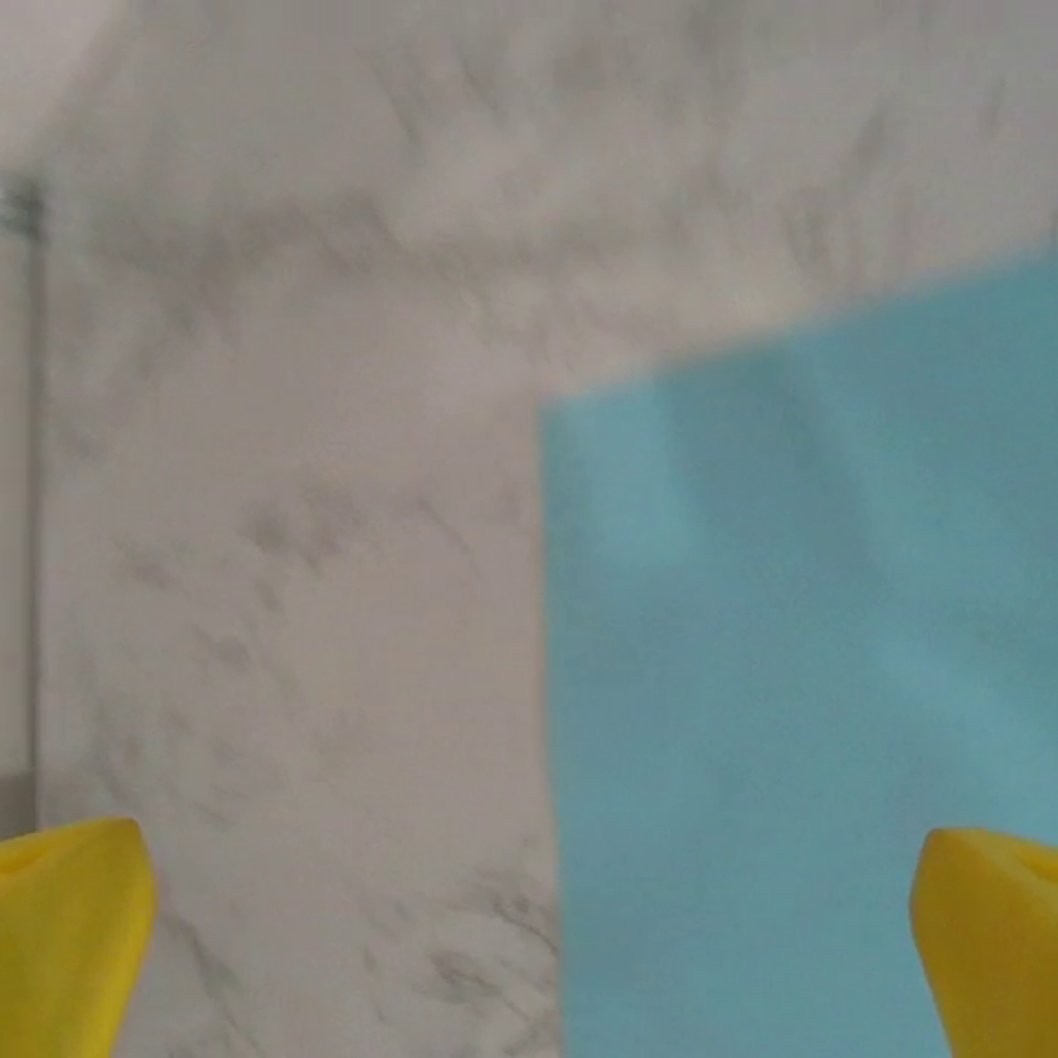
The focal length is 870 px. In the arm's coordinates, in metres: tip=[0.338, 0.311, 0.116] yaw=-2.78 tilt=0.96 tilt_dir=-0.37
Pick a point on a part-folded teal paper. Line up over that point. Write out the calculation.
Part-folded teal paper: pixel (893, 563)
Going straight down, the gripper lands at: (926, 785)
Offset right in the image ≈ -0.003 m
Offset up in the image ≈ 0.041 m
Image right, in the arm's axes = (cos(yaw), sin(yaw)) = (cos(-2.78), sin(-2.78)) = (-0.935, -0.354)
Image up, in the arm's axes = (-sin(yaw), cos(yaw)) = (0.354, -0.935)
Move = offset right × image right + offset up × image up = -0.003 × (-0.935, -0.354) + 0.041 × (0.354, -0.935) = (0.017, -0.037) m
Target = tip + move = (0.338, 0.311) + (0.017, -0.037) = (0.355, 0.274) m
Length of the move = √(0.017² + (-0.037)²) = 0.041 m
Lined up before moving (within 0.02 m)? 0.041 ≥ 0.02, so no
